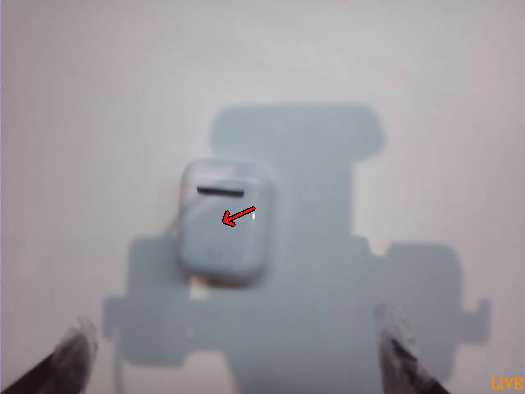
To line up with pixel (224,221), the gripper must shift left.
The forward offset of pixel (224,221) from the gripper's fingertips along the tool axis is 3.1 inches.
